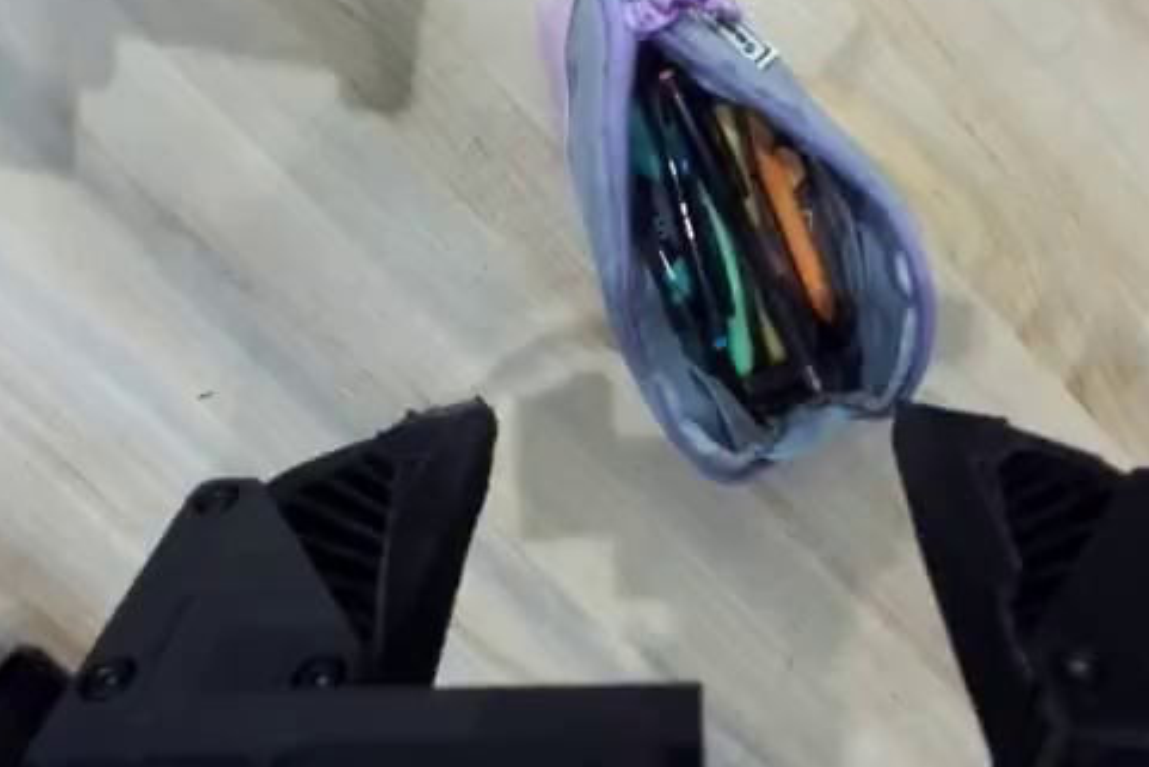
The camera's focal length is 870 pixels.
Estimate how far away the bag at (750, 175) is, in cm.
30.1
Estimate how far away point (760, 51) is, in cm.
32.5
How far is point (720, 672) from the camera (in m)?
0.41
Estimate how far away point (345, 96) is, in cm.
37.4
